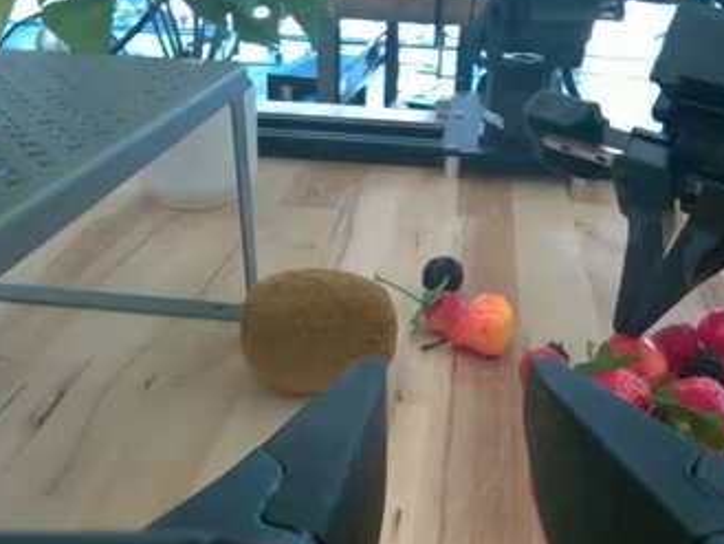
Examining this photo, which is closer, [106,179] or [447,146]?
[106,179]

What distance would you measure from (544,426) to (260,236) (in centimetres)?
40.8

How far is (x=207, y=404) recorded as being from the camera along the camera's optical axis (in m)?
0.329

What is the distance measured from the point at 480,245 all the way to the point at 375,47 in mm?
2356

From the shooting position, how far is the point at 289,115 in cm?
67.7

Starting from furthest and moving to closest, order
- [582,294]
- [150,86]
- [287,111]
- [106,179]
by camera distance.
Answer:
[287,111]
[582,294]
[150,86]
[106,179]

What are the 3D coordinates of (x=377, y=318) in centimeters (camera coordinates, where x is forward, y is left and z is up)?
(32.3, -0.7, -2.1)

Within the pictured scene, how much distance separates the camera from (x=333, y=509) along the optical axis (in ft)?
0.205

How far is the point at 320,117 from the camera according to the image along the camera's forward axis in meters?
0.670

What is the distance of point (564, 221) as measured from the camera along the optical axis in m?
0.514

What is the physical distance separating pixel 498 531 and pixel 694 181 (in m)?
0.182

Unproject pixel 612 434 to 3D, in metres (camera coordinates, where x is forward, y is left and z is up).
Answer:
(0.077, -0.028, -0.018)

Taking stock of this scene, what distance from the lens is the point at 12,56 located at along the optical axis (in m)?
0.335

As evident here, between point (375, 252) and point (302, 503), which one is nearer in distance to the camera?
point (302, 503)

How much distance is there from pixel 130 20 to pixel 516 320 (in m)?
0.287

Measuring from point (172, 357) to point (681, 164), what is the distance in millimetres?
262

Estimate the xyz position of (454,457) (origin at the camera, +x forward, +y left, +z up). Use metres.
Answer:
(0.296, -0.039, -0.077)

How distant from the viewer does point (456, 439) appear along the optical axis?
30.6 cm

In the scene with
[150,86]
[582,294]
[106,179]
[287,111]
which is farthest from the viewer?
[287,111]

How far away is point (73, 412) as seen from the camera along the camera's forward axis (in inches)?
12.72

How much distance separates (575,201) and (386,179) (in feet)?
0.500

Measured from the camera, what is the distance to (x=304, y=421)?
8.1cm

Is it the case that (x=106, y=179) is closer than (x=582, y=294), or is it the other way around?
(x=106, y=179)
